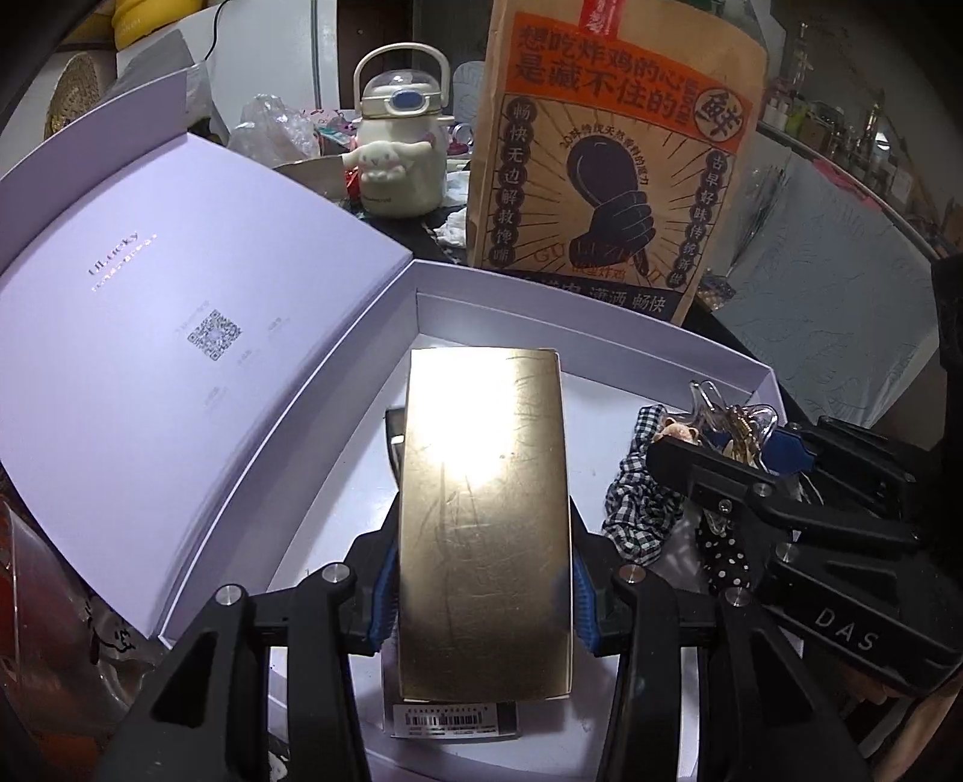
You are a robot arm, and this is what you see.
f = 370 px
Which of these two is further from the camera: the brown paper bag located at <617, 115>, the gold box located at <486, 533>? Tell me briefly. Farther: the brown paper bag
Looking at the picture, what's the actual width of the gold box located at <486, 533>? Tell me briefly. It measures about 4.2 centimeters.
